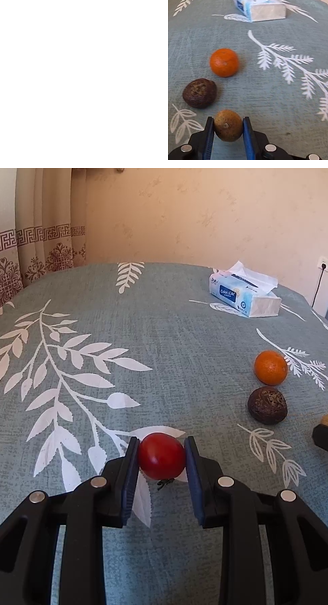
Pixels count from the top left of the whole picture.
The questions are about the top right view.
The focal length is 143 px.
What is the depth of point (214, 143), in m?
0.14
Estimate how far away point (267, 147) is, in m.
0.07
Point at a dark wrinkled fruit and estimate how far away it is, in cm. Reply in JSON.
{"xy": [199, 92], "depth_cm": 15.6}
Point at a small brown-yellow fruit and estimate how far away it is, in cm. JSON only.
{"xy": [228, 128], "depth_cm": 10.9}
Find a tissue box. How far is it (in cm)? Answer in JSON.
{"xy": [258, 6], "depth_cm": 26.5}
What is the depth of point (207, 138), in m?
0.09
